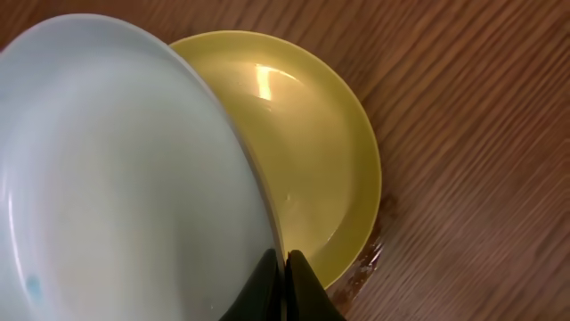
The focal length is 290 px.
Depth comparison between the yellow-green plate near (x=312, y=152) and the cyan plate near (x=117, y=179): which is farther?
the yellow-green plate
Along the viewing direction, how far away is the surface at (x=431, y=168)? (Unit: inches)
7.6 inches
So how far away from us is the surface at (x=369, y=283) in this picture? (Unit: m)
0.207 metres
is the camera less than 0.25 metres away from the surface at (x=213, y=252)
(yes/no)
yes
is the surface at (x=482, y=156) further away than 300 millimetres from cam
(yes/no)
no
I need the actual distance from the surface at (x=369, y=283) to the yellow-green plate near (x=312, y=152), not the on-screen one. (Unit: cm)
10.4 centimetres
